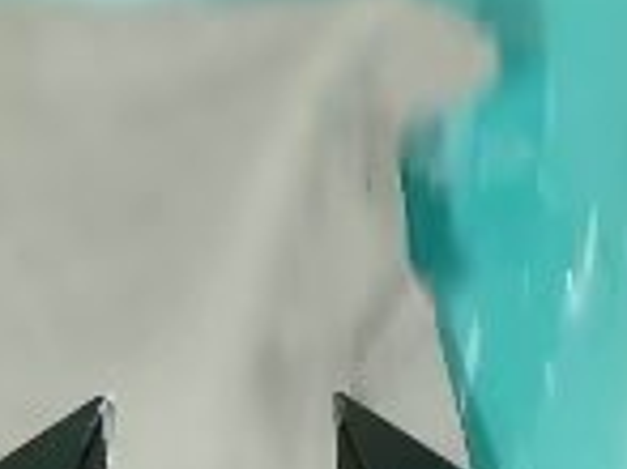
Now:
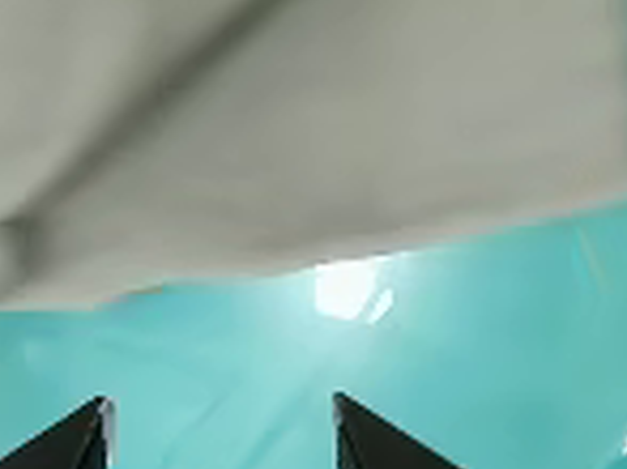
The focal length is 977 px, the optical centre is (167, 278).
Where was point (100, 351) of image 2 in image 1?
out of view
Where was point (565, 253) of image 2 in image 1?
out of view
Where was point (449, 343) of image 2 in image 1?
out of view
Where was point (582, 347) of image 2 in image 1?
out of view
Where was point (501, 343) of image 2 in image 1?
out of view
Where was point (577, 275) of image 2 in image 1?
out of view
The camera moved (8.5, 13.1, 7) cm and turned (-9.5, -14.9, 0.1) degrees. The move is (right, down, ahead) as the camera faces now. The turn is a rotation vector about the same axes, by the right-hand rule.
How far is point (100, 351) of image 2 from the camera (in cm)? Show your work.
In image 1: out of view, so can't triangulate
Depth by eye ~ 39.8 cm
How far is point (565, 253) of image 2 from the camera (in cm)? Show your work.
In image 1: out of view, so can't triangulate
Depth by eye ~ 29.4 cm
